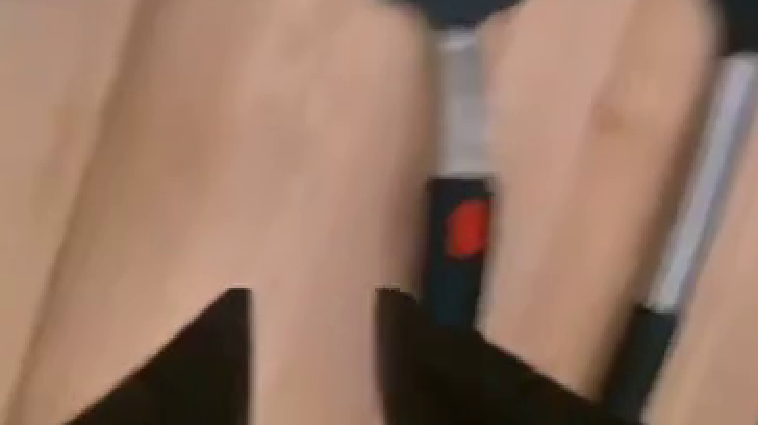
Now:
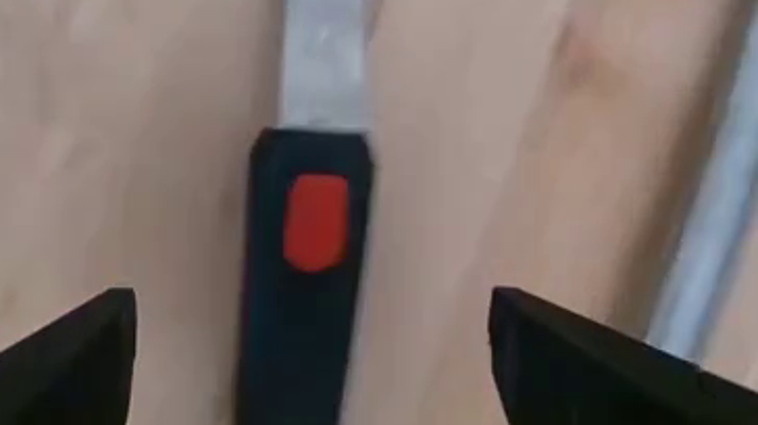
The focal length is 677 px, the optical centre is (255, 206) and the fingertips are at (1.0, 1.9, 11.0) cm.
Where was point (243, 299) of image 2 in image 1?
[426, 281]
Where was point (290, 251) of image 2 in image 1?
[450, 250]
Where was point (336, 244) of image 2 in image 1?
[477, 244]
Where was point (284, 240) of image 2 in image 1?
[446, 243]
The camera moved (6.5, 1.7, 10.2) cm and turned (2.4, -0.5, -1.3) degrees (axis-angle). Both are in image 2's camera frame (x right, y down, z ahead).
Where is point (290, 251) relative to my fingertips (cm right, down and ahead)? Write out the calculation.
Same point in image 1: (450, 250)
Lens distortion: small
With the camera's turn undone = (450, 250) rotated by (-2.4, 0.5, 1.3) degrees = (456, 283)
Shift in x = 456 − 290 = 166 px
Pixels from centre = 456 − 255 = 201 px
Depth = (focal length × move right − pixels from centre × move ahead) ÷ shift = (677 × 6.5 − 201 × 10.2) ÷ 166 = (4400.5 − 2050.2) ÷ 166 = 2350.3 ÷ 166 = 14.2 cm
Right of the camera = (x − centre x) × depth ÷ focal length = (290 − 255) × 14.2 ÷ 677 = 0.7 cm
Down from the camera = (y − centre y) × depth ÷ focal length = (251 − 206) × 14.2 ÷ 677 = 0.9 cm
From the fingertips = (right, down, depth) − fingertips = (0.7, 0.9, 14.2) − (1.0, 1.9, 11.0) = (-0.3, -1.0, 3.2) cm
Would the fingertips close on that exact spot? no
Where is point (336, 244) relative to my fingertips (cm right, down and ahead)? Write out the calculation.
Same point in image 1: (477, 244)
Lens distortion: small
With the camera's turn undone = (477, 244) rotated by (-2.4, 0.5, 1.3) degrees = (483, 278)
Shift in x = 483 − 336 = 147 px
Pixels from centre = 483 − 255 = 228 px
Depth = (focal length × move right − pixels from centre × move ahead) ÷ shift = (677 × 6.5 − 228 × 10.2) ÷ 147 = (4400.5 − 2325.6) ÷ 147 = 2074.9 ÷ 147 = 14.1 cm
Right of the camera = (x − centre x) × depth ÷ focal length = (336 − 255) × 14.1 ÷ 677 = 1.7 cm
Down from the camera = (y − centre y) × depth ÷ focal length = (244 − 206) × 14.1 ÷ 677 = 0.8 cm
From the fingertips = (right, down, depth) − fingertips = (1.7, 0.8, 14.1) − (1.0, 1.9, 11.0) = (0.7, -1.1, 3.1) cm
Would the fingertips close on that exact spot? no
